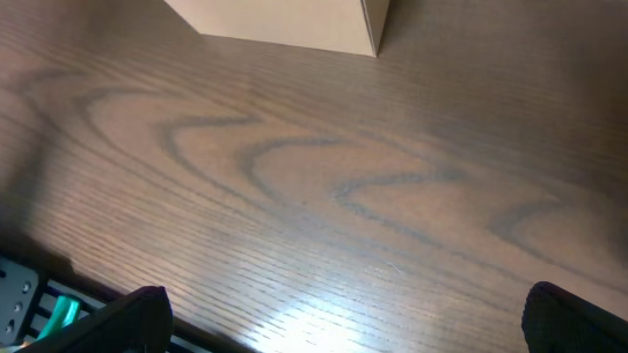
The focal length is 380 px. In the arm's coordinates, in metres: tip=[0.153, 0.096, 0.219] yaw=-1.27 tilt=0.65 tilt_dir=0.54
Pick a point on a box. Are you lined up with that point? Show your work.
Box: pixel (327, 20)
Where the gripper would land, going straight down: (393, 268)
Gap right in the image ≈ -0.045 m
Gap up in the image ≈ 0.196 m
Image right, in the arm's axes = (cos(yaw), sin(yaw)) = (cos(-1.27), sin(-1.27)) = (0.296, -0.955)
Image up, in the arm's axes = (-sin(yaw), cos(yaw)) = (0.955, 0.296)
Move = gap right * image right + gap up * image up = -0.045 * (0.296, -0.955) + 0.196 * (0.955, 0.296) = (0.174, 0.101) m
Goal = tip + move = (0.153, 0.096) + (0.174, 0.101) = (0.327, 0.197) m
Length of the move = sqrt(0.174^2 + 0.101^2) = 0.201 m
Lined up (within 0.02 m)? 0.201 >= 0.02, so no
